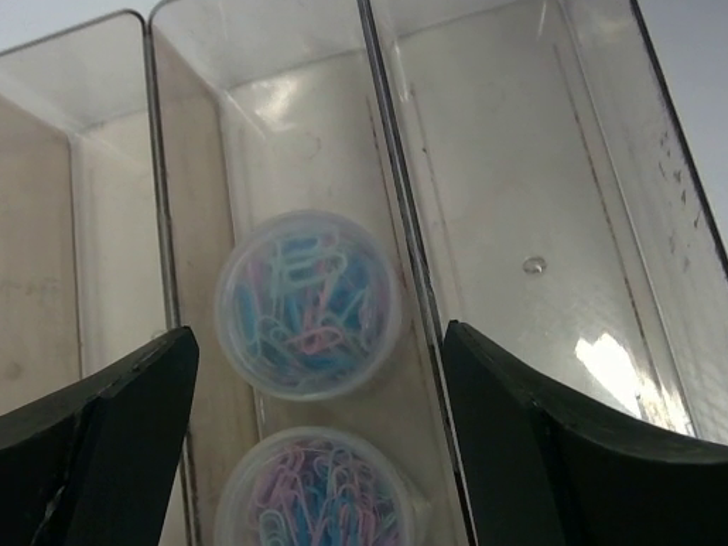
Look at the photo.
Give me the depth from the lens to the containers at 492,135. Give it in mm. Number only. 223
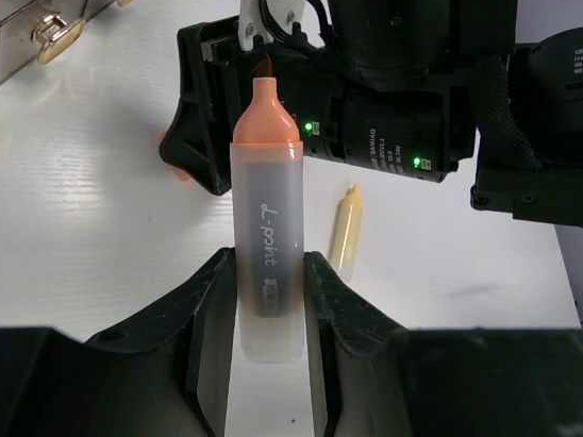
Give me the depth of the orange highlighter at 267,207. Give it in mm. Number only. 135
